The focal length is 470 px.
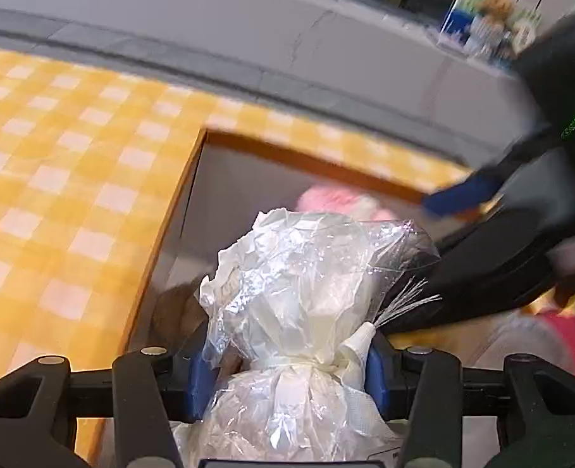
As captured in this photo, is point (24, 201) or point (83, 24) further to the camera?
point (83, 24)

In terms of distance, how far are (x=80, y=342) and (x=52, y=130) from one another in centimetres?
24.4

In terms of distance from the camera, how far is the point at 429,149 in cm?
162.7

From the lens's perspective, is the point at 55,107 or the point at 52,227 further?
the point at 55,107

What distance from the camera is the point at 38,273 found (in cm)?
30.0

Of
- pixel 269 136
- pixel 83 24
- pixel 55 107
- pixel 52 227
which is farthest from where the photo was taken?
pixel 83 24

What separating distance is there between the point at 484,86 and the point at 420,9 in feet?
1.382

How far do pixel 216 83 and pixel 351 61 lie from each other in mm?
513

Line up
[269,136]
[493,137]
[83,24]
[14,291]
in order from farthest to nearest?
[493,137]
[83,24]
[269,136]
[14,291]

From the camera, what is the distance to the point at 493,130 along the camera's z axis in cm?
179.4

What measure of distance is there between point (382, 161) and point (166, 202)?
285mm

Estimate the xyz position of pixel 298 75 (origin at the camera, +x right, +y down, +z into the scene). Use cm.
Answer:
(3.9, -58.7, 168.8)

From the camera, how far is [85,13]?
1.527 m

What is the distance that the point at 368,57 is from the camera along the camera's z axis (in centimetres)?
163.4

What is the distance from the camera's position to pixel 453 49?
166.4cm

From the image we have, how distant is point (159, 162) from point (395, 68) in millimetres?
1435

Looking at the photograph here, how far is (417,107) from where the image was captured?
1.750m

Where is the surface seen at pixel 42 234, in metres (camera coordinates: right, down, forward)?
(-0.185, 0.001, 0.326)

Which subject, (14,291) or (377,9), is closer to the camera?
(14,291)

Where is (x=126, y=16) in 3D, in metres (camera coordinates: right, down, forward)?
(-0.595, -0.797, 1.541)

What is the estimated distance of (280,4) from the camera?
151.7 centimetres

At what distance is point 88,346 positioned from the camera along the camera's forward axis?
0.900 feet

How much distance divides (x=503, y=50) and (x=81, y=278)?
6.233 feet
